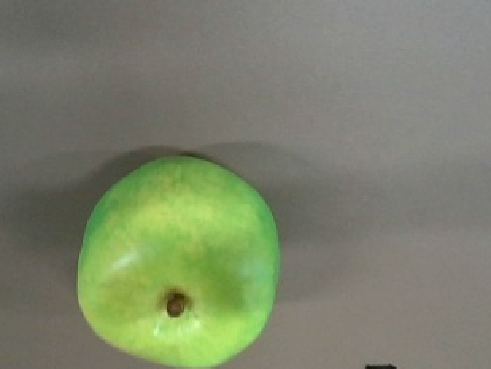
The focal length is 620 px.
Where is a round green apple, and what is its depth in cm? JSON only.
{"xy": [178, 261], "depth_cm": 21.2}
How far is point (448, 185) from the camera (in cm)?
27.5
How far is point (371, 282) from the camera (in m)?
0.294
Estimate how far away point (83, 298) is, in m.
0.226
